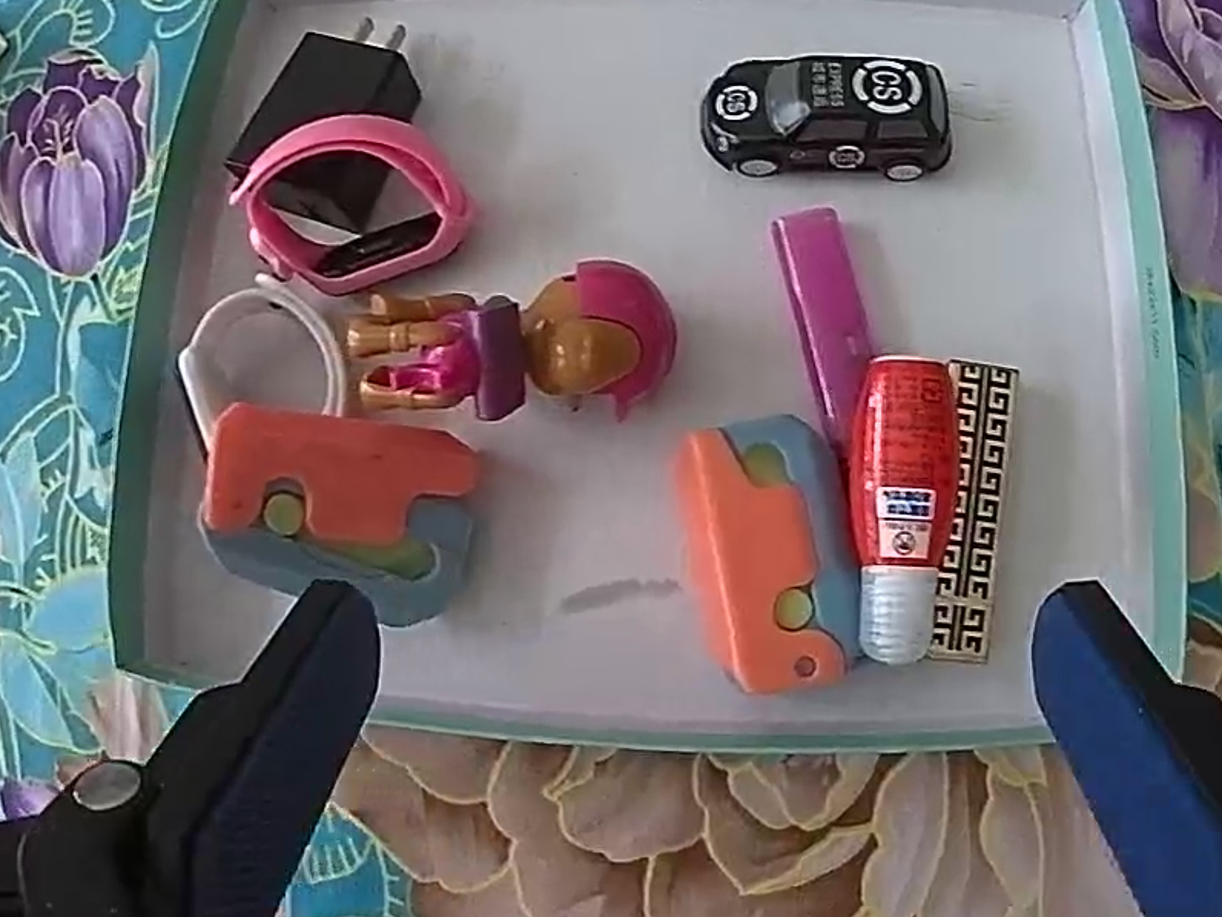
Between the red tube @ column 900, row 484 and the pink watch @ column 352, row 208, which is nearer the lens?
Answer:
That's the red tube.
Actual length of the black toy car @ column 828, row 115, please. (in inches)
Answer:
It measures roughly 2.8 inches.
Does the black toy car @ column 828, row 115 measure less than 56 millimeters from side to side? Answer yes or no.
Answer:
yes
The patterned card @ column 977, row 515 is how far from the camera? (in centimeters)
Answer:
Roughly 23.5 centimeters.
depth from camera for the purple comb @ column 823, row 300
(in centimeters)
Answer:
Around 25.5 centimeters.
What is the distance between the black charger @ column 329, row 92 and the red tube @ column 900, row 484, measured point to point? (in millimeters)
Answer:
About 193 millimeters.
